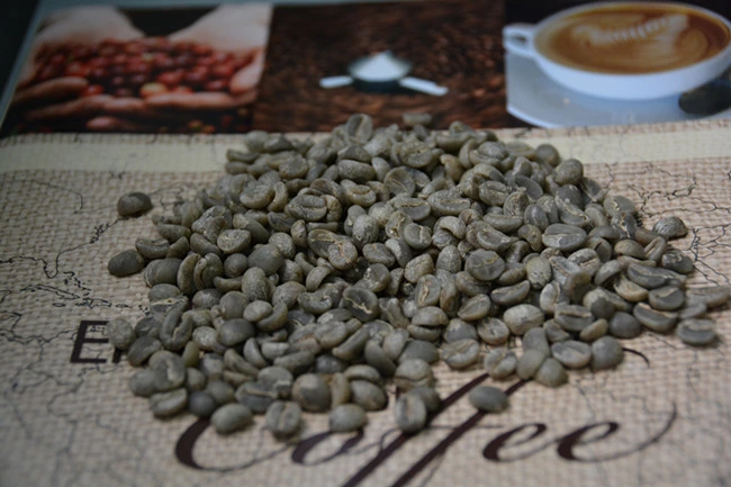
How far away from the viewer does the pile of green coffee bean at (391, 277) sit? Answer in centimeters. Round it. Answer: about 32 cm
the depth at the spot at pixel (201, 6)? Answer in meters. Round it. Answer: about 0.44 m
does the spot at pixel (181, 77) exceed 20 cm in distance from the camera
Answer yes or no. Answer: yes
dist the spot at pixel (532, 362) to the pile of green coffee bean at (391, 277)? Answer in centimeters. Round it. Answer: about 5 cm
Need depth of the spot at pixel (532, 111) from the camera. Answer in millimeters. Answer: about 387 mm
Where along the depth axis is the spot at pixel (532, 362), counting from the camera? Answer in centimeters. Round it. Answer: about 30 cm
